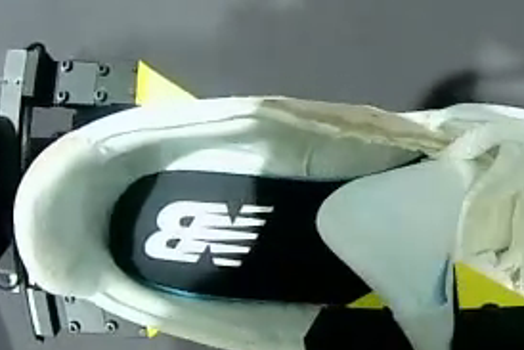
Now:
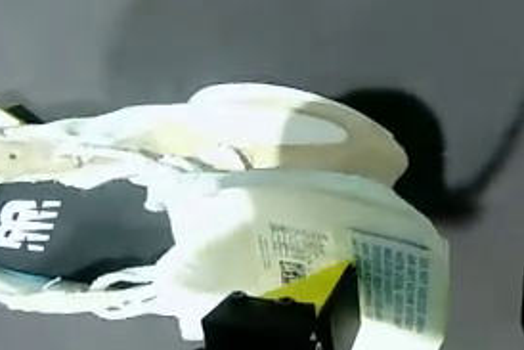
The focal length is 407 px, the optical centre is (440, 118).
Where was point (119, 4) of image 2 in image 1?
[340, 2]
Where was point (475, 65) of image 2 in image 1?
out of view
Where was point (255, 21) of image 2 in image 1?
[493, 53]
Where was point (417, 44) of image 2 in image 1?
out of view
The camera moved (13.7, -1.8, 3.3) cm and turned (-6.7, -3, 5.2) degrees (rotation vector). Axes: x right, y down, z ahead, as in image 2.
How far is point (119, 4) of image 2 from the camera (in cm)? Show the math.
Match in image 1: (340, 2)
Lens distortion: too large to triangulate
Estimated depth ≈ 17.6 cm
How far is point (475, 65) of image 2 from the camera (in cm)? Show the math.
Match in image 1: out of view, so can't triangulate
Estimated depth ≈ 22.1 cm
